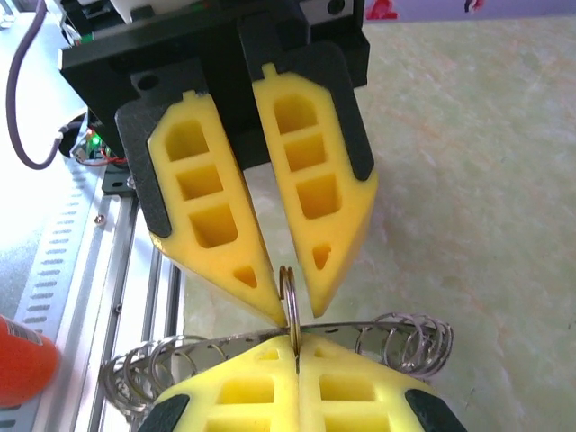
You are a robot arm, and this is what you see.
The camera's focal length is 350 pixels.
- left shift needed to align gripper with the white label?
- Yes
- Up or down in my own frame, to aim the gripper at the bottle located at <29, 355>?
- Down.
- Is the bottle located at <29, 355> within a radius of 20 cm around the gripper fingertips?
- No
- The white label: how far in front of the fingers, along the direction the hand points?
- 11.1 cm.
